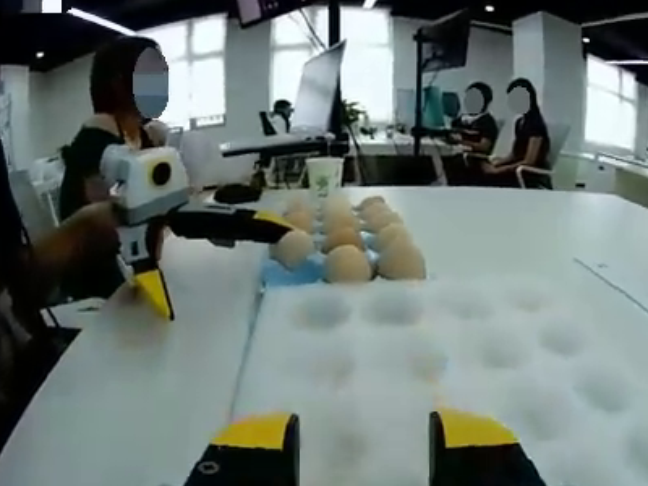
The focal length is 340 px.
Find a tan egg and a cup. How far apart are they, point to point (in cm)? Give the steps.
Tan egg: at (349, 266), depth ≈ 26.7 cm
Cup: at (323, 169), depth ≈ 60.5 cm
Difference in the image plane ≈ 17.6 cm
Depth difference = 60.5 − 26.7 = 33.8 cm
Distance = √(difference in the image plane² + depth difference²) = √(17.6² + 33.8²) = 38.1 cm
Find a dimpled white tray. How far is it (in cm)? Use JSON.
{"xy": [363, 357], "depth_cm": 18.7}
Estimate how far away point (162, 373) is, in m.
0.202
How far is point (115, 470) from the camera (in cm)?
12.1
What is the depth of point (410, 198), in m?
0.683
